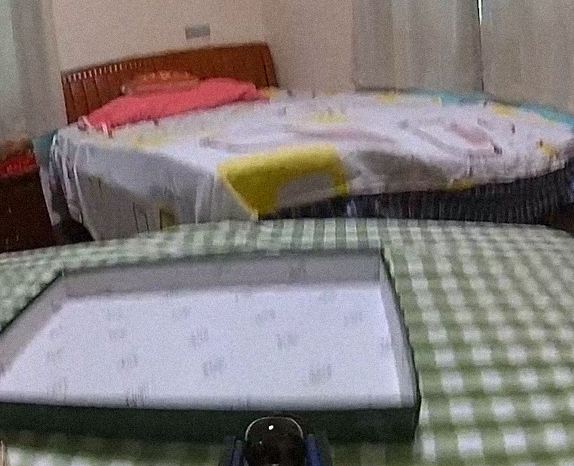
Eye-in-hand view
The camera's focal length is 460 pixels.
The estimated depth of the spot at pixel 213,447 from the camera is 24 cm.
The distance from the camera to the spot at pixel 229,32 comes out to 281 cm.
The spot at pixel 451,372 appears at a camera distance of 28 cm.
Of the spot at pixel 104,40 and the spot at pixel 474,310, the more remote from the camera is the spot at pixel 104,40.
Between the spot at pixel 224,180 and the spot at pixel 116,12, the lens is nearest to the spot at pixel 224,180.
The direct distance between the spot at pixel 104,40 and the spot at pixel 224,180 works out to 225 cm.
